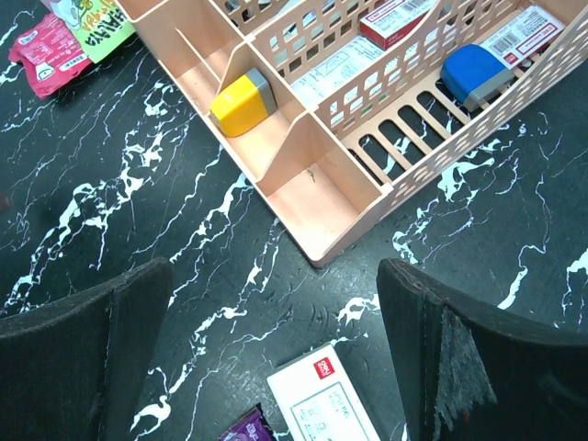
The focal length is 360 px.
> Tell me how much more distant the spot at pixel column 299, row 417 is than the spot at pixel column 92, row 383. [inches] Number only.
6.7
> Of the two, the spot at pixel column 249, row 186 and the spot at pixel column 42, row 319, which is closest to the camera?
spot at pixel column 42, row 319
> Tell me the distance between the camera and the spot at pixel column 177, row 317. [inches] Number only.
12.6
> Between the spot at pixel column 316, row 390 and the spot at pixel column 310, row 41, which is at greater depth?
spot at pixel column 310, row 41
